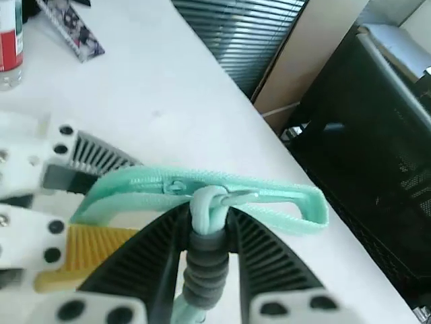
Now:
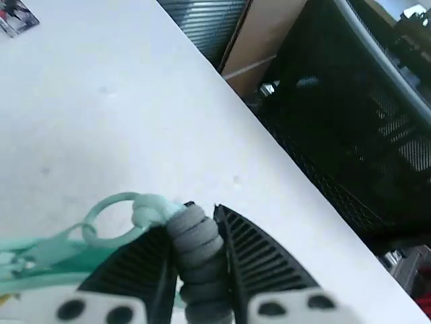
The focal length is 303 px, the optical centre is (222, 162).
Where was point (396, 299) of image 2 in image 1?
out of view
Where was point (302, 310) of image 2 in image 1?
on the gripper
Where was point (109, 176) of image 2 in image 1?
hidden
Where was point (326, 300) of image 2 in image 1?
on the gripper
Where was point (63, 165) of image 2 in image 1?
hidden
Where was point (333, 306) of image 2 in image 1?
on the gripper
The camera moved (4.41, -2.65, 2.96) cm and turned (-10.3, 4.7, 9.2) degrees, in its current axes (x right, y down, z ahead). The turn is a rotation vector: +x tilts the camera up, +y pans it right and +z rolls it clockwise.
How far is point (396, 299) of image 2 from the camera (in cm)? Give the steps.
In image 1: out of view, so can't triangulate
Depth ≈ 45.1 cm
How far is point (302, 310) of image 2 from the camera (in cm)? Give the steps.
In image 1: it moves with the camera, so can't triangulate
Depth ≈ 7.2 cm
